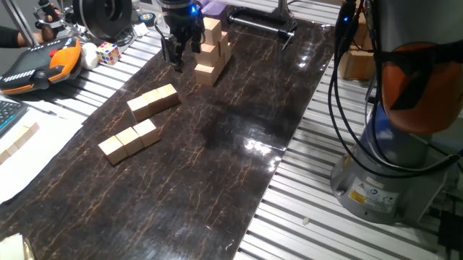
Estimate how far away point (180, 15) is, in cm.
70.0
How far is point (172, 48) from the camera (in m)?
0.730
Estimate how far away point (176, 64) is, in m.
0.777
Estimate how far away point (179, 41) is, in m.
0.753
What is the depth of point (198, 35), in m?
0.813
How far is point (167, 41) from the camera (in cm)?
71.6
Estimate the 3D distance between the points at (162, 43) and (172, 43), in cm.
2.3
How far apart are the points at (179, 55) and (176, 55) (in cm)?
0.7
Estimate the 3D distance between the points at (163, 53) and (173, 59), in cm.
2.6
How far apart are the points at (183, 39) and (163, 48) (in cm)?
5.0
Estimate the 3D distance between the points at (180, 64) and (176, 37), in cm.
7.0
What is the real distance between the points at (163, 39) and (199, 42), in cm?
13.1
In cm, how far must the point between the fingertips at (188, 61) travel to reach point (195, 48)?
4.3
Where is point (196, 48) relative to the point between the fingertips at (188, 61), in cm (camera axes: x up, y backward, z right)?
3.5, -1.8, 1.8
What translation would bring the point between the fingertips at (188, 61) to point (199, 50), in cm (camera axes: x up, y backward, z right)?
3.1, -1.7, 2.5
